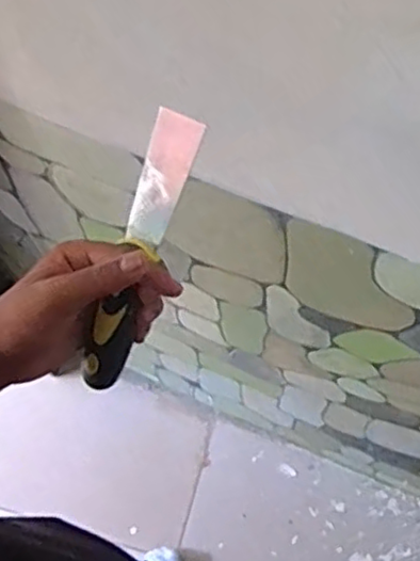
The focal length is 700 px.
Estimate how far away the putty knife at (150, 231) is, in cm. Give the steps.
Edge pixels: (184, 115), (93, 389)
Real span parallel to the image plane ≈ 19.2 cm
Span in pixels = √((184 − 93)² + (389 − 115)²) = 289 px
Depth = focal length × real span ÷ span in pixels = 700 × 19.2 ÷ 289 = 46.5 cm
